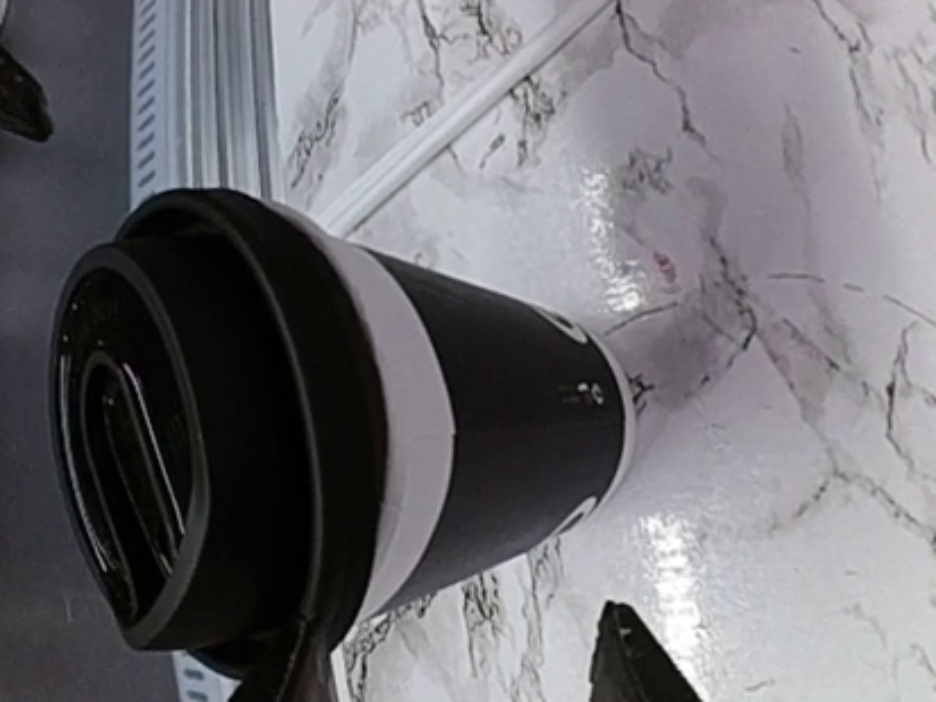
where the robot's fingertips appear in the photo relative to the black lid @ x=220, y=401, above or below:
Below.
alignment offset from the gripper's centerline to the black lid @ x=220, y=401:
Left 1.2 in / up 1.1 in.
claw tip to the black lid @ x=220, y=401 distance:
1.8 in.
